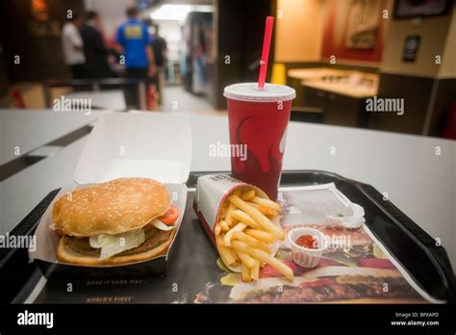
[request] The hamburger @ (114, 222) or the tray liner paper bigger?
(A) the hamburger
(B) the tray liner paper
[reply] B
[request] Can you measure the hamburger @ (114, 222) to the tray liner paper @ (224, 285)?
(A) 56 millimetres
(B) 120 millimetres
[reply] B
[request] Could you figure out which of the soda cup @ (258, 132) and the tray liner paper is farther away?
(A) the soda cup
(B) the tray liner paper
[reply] A
